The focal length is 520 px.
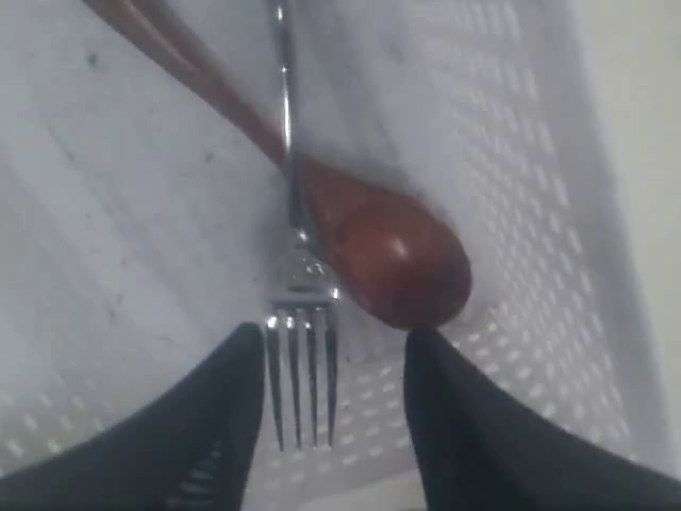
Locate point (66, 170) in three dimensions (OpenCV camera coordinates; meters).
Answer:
(-0.083, -0.019, 0.162)

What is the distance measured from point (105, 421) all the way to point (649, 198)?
21.2 centimetres

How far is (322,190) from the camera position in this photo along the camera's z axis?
15.9cm

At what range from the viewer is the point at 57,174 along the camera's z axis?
16.2cm

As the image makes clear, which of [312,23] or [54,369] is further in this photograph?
[54,369]

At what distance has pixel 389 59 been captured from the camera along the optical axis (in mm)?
154

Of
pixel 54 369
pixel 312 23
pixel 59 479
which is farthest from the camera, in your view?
pixel 54 369

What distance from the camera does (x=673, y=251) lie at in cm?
18.6

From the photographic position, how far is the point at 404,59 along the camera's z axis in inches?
6.09

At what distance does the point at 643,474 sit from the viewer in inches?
2.41

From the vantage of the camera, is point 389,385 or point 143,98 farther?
point 389,385

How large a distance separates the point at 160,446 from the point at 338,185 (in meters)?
0.104

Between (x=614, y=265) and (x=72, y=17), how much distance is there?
0.189 meters

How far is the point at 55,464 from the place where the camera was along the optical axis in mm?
61

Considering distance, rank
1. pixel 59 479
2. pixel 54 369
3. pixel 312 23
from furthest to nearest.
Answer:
pixel 54 369 → pixel 312 23 → pixel 59 479

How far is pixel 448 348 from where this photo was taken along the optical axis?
0.103 metres

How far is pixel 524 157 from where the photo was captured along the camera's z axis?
169mm

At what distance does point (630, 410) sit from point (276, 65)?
0.634 feet

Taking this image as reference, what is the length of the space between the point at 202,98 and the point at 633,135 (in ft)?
0.441

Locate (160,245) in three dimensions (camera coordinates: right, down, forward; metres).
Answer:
(-0.059, 0.004, 0.174)

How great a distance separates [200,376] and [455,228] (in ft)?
0.365

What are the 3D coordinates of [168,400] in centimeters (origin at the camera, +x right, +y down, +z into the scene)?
(-2.6, 2.6, 8.1)

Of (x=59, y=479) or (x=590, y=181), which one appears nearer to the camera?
(x=59, y=479)
